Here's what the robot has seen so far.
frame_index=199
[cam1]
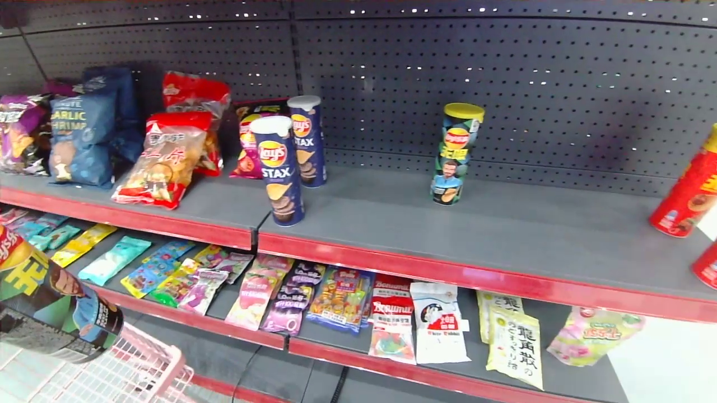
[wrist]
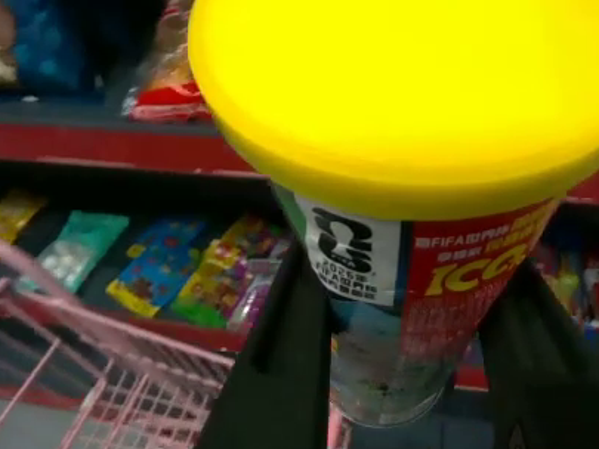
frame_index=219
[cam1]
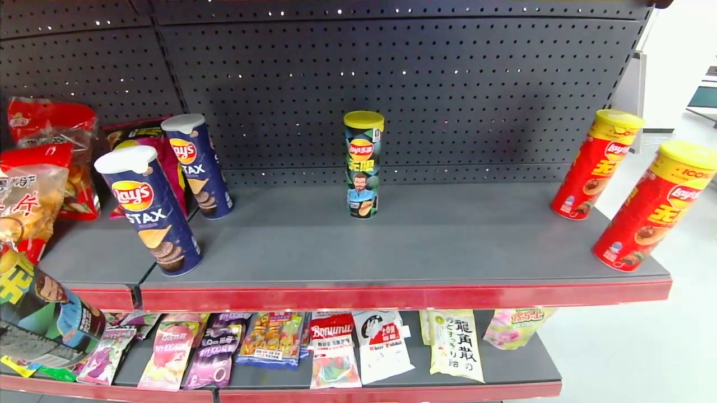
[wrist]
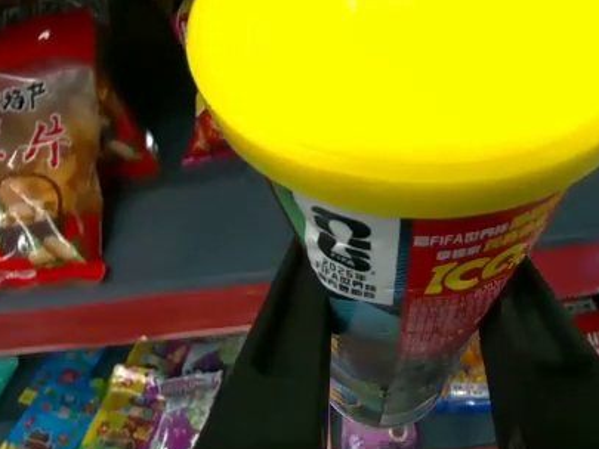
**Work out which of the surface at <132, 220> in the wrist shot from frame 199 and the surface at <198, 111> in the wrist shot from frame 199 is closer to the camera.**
surface at <198, 111> in the wrist shot from frame 199

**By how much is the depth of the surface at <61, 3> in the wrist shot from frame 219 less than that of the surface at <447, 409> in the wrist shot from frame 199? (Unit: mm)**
502

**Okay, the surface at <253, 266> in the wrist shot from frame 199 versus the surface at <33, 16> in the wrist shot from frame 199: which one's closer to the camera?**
surface at <33, 16> in the wrist shot from frame 199

